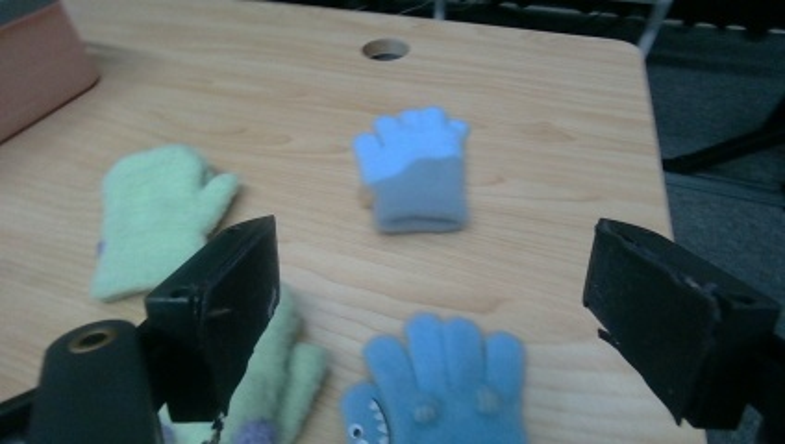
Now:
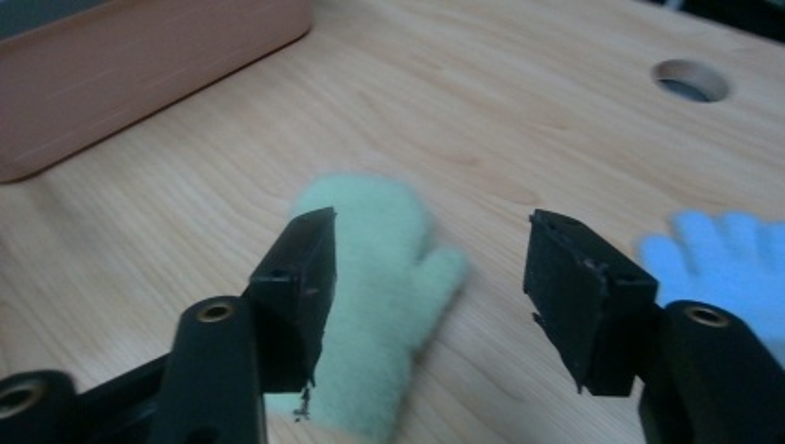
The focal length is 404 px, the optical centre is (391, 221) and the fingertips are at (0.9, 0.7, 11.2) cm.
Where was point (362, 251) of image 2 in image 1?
[159, 191]
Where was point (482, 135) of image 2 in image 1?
[247, 114]
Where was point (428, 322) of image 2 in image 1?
[213, 216]
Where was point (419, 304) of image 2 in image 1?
[205, 207]
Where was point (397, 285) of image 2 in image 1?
[187, 202]
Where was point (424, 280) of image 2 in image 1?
[207, 194]
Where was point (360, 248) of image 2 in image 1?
[157, 190]
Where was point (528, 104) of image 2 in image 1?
[278, 87]
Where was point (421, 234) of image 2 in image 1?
[199, 168]
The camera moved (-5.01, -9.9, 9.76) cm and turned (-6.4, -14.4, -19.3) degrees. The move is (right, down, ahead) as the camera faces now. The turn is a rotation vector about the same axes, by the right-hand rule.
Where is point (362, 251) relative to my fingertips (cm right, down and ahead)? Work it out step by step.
Same point in image 1: (159, 191)
Lens distortion: small
Corrected for the turn = (159, 191) rotated by (6.4, 14.4, 19.3) degrees = (302, 97)
Disparity in y = 97 − 251 = -154 px
Pixels from centre = 97 − 221 = -124 px
Depth = (focal length × move down − pixels from centre × move ahead) ÷ disparity = (404 × (-9.9) − (-124) × 9.76) ÷ (-154) = (-3999.6 − (-1210.24)) ÷ (-154) = -2789.36 ÷ (-154) = 18.1 cm
Right of the camera = (x − centre x) × depth ÷ focal length = (362 − 391) × 18.1 ÷ 404 = -1.3 cm
Down from the camera = (y − centre y) × depth ÷ focal length = (251 − 221) × 18.1 ÷ 404 = 1.3 cm
From the fingertips = (right, down, depth) − fingertips = (-1.3, 1.3, 18.1) − (0.9, 0.7, 11.2) = (-2.2, 0.6, 6.9) cm
If I closed now, would that point be between the fingertips? no
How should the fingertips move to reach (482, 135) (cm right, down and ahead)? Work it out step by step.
Same point in image 1: (247, 114)
Lens distortion: small
Corrected for the turn = (247, 114) rotated by (6.4, 14.4, 19.3) degrees = (399, 45)
Disparity in y = 45 − 135 = -90 px
Pixels from centre = 45 − 221 = -176 px
Depth = (focal length × move down − pixels from centre × move ahead) ÷ disparity = (404 × (-9.9) − (-176) × 9.76) ÷ (-90) = (-3999.6 − (-1717.76)) ÷ (-90) = -2281.84 ÷ (-90) = 25.4 cm
Right of the camera = (x − centre x) × depth ÷ focal length = (482 − 391) × 25.4 ÷ 404 = 5.7 cm
Down from the camera = (y − centre y) × depth ÷ focal length = (135 − 221) × 25.4 ÷ 404 = -5.4 cm
From the fingertips = (right, down, depth) − fingertips = (5.7, -5.4, 25.4) − (0.9, 0.7, 11.2) = (4.8, -6.1, 14.2) cm
If I closed now, would that point be between the fingertips? no
